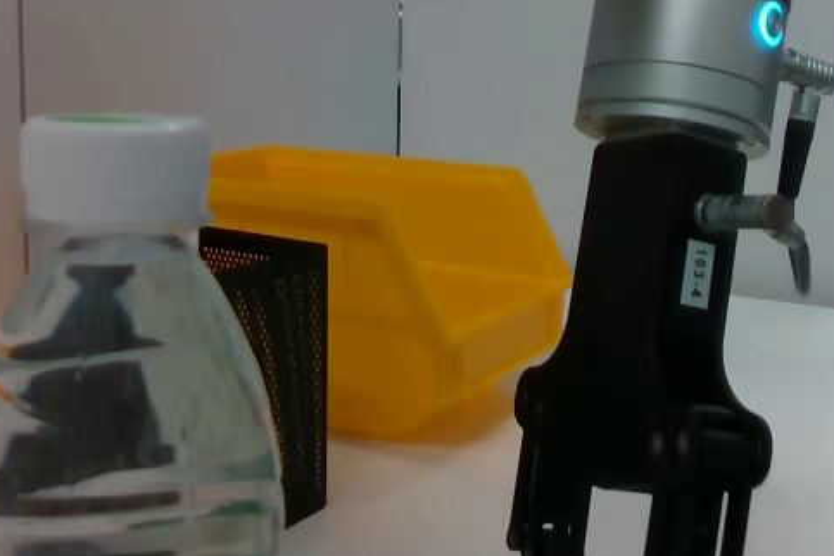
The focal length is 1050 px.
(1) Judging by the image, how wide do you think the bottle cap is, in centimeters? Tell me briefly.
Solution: Approximately 1.9 centimeters.
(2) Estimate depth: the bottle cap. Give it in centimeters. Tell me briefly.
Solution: About 17.4 centimeters.
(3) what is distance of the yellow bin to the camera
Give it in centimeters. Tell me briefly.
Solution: Its depth is about 60.7 centimeters.
